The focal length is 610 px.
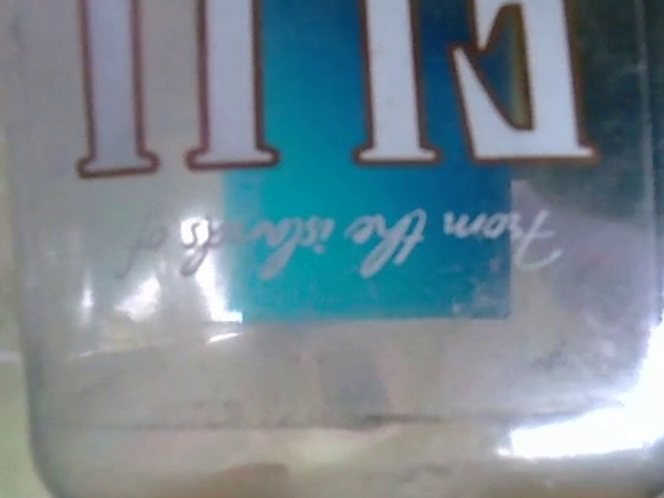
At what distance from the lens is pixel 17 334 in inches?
10.40

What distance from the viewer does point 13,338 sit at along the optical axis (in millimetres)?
262

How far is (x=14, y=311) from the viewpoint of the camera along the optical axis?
0.27 metres

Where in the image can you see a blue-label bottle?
[360, 297]

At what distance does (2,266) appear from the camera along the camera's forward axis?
27.6 cm

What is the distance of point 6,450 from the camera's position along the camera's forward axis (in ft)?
0.79
